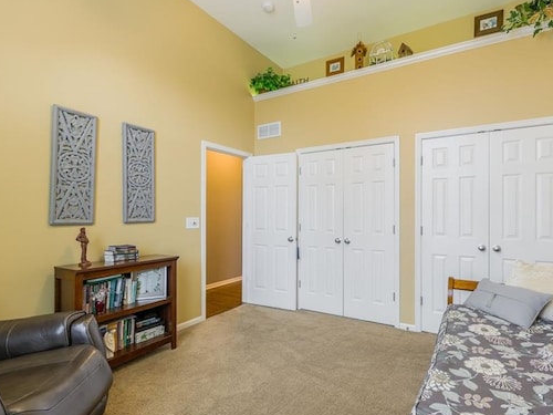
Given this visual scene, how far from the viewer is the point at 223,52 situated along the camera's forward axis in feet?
12.9

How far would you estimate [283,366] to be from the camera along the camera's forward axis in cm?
247

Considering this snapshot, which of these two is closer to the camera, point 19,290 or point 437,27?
point 19,290

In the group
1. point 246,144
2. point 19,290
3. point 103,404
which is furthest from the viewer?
point 246,144

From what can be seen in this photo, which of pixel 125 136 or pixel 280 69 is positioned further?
pixel 280 69

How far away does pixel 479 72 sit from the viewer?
2.80m

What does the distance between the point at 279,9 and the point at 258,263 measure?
3.17 m

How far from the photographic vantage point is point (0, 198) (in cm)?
224

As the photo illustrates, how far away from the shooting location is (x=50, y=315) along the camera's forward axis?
197 cm

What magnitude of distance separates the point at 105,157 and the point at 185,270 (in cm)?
141

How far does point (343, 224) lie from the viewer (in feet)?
11.8

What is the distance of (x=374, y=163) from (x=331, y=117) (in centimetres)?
83

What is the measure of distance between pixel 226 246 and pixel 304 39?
140 inches

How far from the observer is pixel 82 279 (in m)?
2.31

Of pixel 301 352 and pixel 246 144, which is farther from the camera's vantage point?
pixel 246 144

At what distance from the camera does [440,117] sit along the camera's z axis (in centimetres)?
299

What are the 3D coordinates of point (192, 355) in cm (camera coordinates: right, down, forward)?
(-71, 129, 274)

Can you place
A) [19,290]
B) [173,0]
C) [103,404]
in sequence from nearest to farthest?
1. [103,404]
2. [19,290]
3. [173,0]

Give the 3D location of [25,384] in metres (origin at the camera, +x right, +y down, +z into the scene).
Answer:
(-1.12, 0.80, 1.50)

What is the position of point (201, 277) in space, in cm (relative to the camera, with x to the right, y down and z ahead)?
(-85, 82, 367)

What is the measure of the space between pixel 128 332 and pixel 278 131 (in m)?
2.87

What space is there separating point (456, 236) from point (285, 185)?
211 centimetres

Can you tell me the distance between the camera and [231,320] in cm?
364
